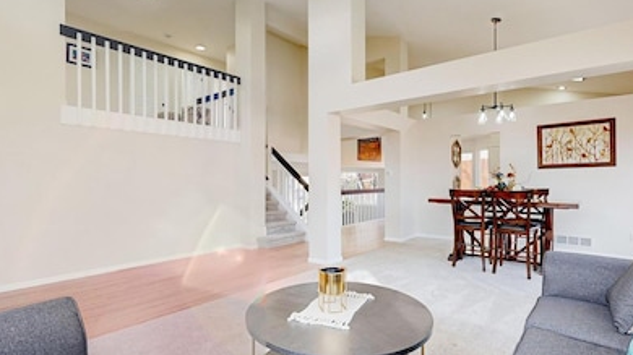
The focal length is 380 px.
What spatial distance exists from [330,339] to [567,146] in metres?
5.59

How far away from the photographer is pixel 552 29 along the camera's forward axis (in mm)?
5409

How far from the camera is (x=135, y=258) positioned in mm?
4543

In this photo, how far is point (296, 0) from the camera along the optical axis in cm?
566

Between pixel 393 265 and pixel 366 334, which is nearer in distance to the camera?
pixel 366 334

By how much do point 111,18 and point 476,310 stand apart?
714 centimetres

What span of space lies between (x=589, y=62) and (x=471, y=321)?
2280mm

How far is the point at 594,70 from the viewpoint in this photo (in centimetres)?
309

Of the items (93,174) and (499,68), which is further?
(93,174)

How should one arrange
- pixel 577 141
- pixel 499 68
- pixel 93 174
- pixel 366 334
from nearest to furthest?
pixel 366 334 < pixel 499 68 < pixel 93 174 < pixel 577 141

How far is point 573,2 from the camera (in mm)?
4493

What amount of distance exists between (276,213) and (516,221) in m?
3.77

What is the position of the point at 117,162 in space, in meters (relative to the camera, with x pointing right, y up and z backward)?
(-2.32, 0.17, -4.41)

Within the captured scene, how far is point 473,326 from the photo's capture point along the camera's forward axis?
263 cm

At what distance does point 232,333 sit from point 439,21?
5.24 m

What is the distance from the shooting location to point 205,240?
5337mm

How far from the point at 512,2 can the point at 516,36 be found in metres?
1.21

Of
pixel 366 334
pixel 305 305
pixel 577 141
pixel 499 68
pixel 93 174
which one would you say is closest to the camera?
pixel 366 334

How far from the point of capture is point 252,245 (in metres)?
5.69

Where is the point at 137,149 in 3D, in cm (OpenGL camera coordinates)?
(-218, 33, -459)

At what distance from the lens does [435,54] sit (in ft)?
24.0

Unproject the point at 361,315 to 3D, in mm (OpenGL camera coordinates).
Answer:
(217, -667, -1807)
